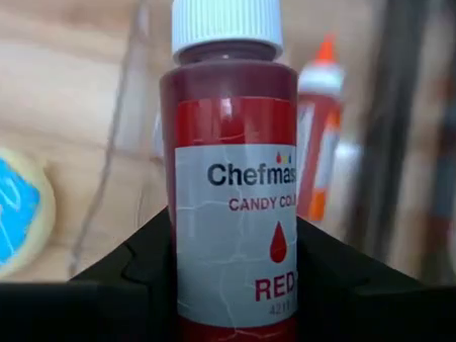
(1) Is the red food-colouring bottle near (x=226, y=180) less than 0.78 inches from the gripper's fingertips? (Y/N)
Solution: N
